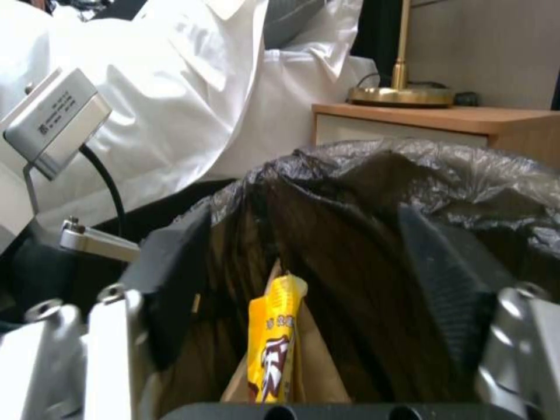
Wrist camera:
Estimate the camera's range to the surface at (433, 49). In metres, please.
0.719 metres
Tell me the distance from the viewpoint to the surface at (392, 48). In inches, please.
30.5 inches
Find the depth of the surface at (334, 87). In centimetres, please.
66.5 centimetres
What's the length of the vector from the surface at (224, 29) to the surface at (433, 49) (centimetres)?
56.6 centimetres
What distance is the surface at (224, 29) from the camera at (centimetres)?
43.4 centimetres
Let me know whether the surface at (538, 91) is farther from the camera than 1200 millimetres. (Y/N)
N
